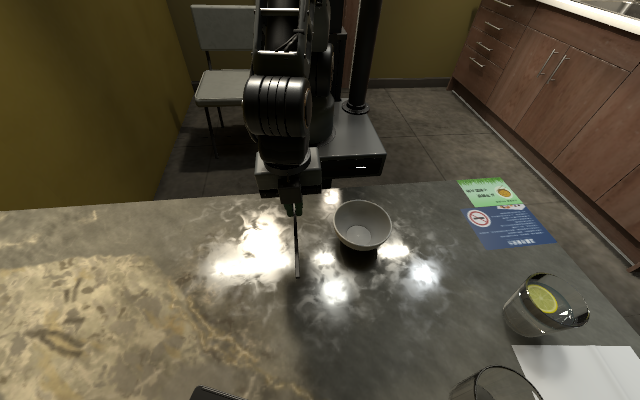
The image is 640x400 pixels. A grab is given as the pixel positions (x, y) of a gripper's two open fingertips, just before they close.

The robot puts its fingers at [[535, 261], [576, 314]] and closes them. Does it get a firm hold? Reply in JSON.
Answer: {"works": false, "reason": "finger_hits_object"}

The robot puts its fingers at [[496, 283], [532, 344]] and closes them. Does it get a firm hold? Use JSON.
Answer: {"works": false, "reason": "slips"}

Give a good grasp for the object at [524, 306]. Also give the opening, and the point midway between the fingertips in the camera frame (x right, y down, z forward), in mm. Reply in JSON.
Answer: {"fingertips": [[509, 286], [560, 339]], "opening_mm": 90, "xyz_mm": [341, 179, 425]}

